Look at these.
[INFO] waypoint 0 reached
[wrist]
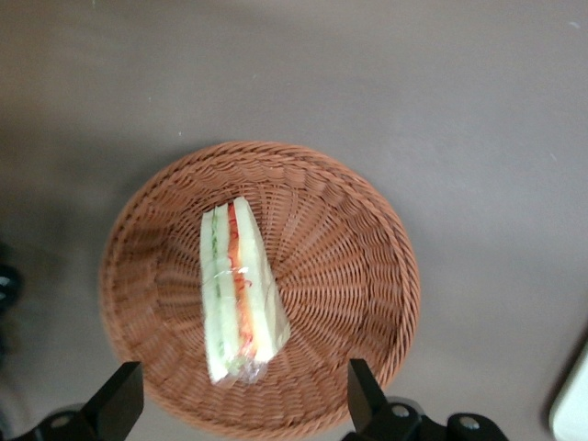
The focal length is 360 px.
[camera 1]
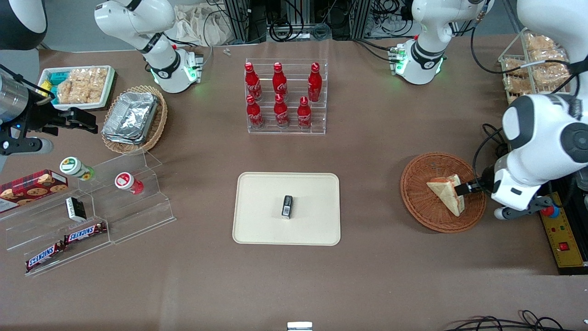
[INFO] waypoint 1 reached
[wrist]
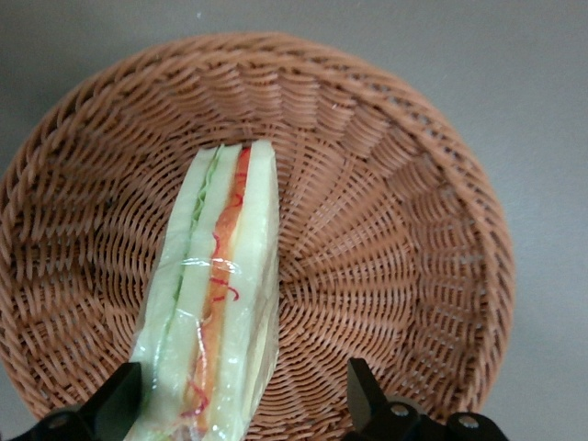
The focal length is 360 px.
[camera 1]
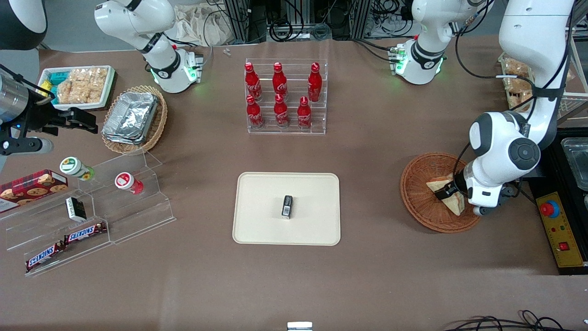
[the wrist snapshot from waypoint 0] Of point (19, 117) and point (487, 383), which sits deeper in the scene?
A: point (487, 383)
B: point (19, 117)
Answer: A: point (487, 383)
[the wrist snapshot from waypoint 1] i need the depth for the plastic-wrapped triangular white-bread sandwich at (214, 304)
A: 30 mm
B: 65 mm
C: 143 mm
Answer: C: 143 mm
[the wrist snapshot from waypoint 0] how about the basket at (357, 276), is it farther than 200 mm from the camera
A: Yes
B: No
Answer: A: Yes
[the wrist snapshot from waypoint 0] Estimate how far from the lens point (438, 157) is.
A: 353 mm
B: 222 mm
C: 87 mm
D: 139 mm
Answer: A: 353 mm
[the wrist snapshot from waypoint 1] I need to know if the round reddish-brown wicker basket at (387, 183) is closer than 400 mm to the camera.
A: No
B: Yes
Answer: B: Yes
